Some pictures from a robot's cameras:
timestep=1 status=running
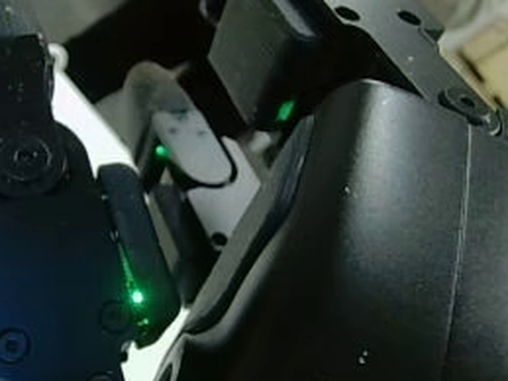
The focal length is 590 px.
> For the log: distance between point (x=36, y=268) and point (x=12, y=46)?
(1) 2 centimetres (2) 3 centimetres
2
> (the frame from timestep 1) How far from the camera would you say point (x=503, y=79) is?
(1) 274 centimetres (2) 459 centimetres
1
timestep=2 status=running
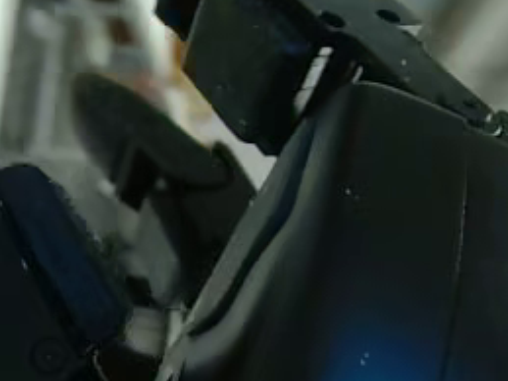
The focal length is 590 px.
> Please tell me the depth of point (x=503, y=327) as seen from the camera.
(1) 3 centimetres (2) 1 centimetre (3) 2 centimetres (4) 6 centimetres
4
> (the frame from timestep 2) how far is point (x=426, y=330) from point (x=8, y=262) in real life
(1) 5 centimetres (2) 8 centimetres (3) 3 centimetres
1
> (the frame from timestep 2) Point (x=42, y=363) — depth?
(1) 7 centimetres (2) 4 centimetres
1
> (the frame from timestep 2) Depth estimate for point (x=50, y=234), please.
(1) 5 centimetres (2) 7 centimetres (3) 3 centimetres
2
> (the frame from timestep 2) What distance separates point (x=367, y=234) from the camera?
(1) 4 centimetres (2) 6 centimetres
2
